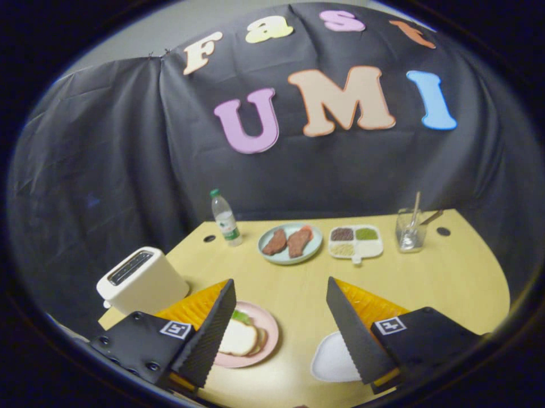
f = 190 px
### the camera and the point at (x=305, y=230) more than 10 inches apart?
yep

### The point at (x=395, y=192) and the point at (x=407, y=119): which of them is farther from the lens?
the point at (x=395, y=192)

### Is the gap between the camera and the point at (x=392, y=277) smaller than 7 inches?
nope

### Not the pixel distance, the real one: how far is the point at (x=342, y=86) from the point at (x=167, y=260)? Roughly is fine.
30 inches

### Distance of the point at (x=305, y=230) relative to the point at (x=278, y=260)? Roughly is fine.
7 inches

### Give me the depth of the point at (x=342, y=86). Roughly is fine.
18 inches

